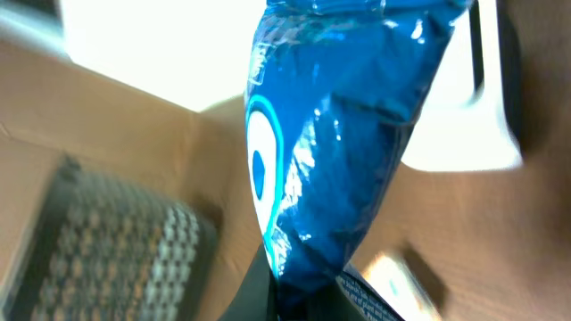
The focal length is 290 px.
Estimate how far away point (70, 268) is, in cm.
40.0
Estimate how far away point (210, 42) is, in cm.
52.7
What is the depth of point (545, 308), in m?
0.18
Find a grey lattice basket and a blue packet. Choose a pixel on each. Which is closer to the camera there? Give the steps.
Grey lattice basket: pixel (119, 252), depth ≈ 43.7 cm
Blue packet: pixel (330, 150), depth ≈ 5.6 cm
Depths: 5.6 < 43.7
Closer to the camera: blue packet
